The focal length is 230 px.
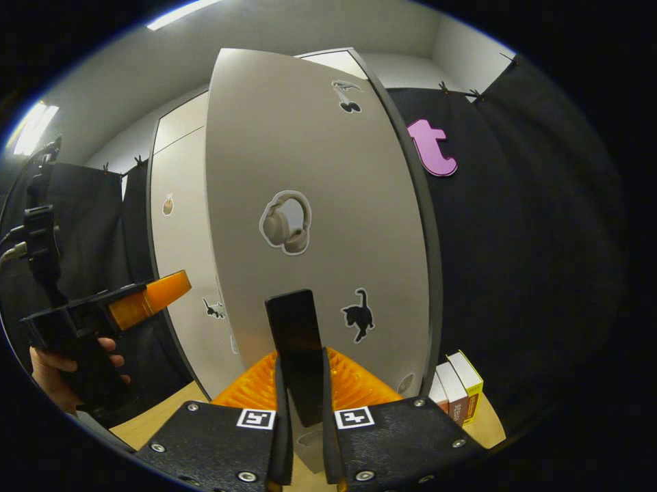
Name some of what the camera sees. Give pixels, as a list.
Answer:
- wooden floor (164, 417)

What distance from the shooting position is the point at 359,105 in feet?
0.755

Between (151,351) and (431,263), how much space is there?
1.137m

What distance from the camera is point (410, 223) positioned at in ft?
0.824

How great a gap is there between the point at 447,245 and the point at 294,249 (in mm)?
626

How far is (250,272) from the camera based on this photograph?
0.149 metres

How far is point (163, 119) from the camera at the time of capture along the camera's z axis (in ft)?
1.162

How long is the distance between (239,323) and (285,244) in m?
0.076

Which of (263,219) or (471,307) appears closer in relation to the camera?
(263,219)

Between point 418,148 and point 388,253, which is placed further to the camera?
point 418,148

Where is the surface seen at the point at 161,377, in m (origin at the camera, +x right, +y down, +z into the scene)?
(-0.760, 0.715, 0.614)

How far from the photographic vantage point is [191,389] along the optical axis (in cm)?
52.3

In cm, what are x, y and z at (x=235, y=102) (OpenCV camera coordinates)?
(-8.1, -15.5, 14.9)

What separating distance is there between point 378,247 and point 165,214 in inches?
15.57

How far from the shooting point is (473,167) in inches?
24.31

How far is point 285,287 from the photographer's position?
160mm

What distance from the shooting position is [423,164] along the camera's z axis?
0.636 meters

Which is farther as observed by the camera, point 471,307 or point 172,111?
point 471,307
